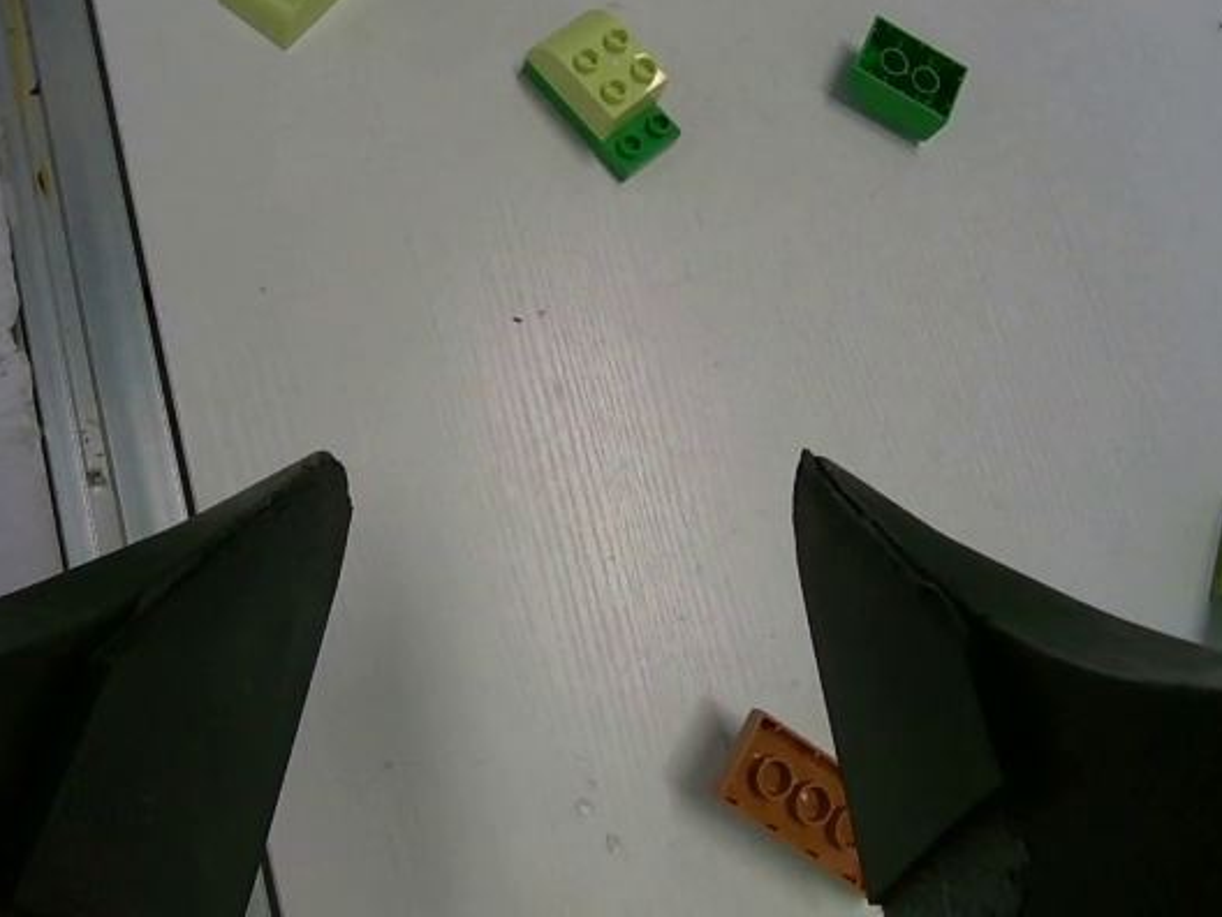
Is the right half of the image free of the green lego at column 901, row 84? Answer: no
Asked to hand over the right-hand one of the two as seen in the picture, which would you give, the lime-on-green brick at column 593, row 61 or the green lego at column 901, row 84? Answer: the green lego
